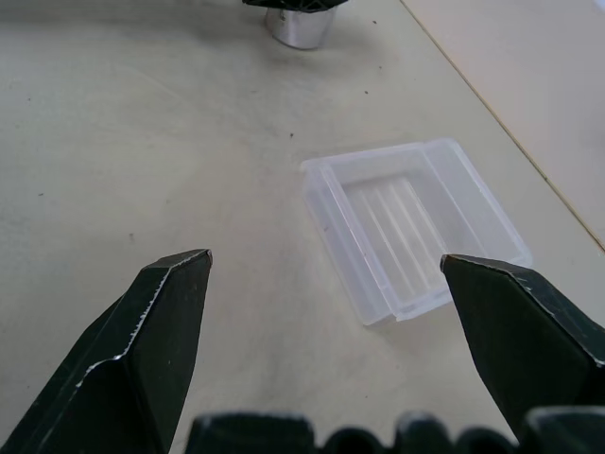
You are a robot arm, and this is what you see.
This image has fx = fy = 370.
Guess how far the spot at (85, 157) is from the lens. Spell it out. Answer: Nineteen centimetres
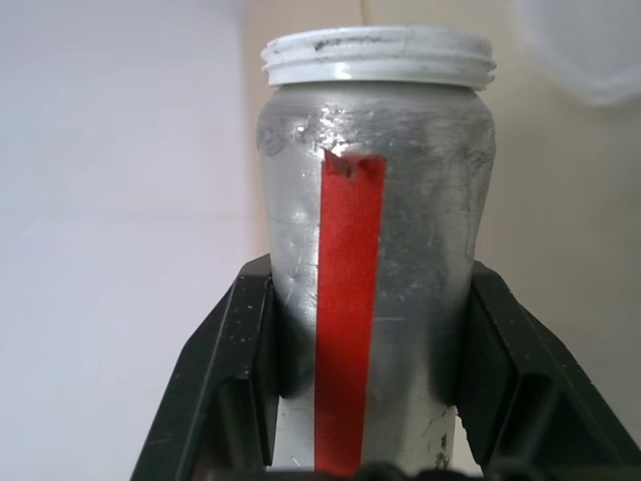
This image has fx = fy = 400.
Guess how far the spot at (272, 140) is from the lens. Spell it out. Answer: Seven centimetres
